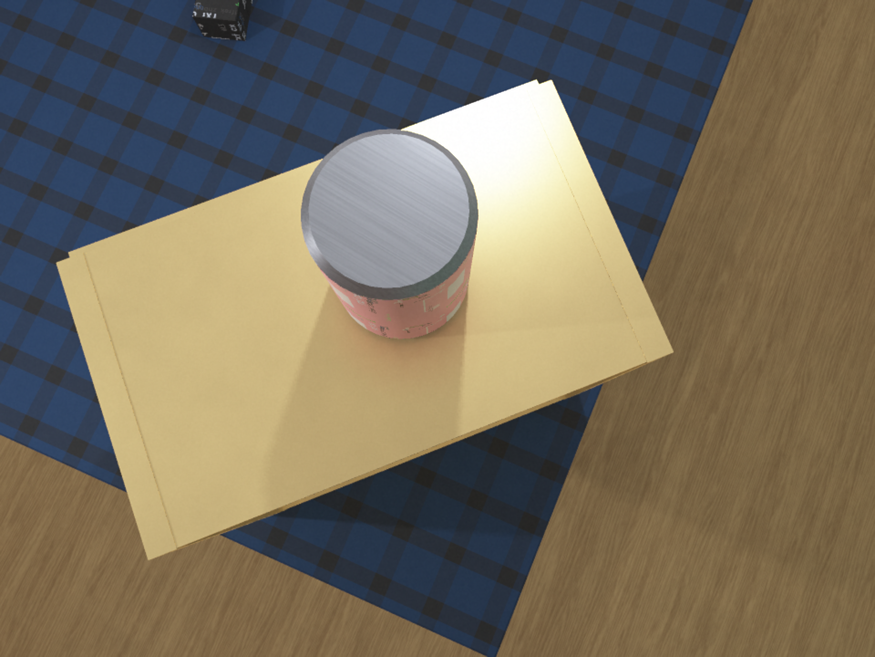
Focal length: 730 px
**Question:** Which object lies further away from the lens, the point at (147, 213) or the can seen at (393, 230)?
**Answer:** When the point at (147, 213) and the can seen at (393, 230) are compared by camera distance, the farther is the point at (147, 213).

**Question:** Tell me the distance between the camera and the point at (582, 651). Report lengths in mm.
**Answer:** The point at (582, 651) has a depth from the camera of 1426mm.

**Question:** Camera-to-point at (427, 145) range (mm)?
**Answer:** The z-distance from the camera to the point at (427, 145) is 303mm.

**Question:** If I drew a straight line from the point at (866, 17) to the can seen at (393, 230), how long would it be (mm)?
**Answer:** The real-world distance between the point at (866, 17) and the can seen at (393, 230) is approximately 1809mm.

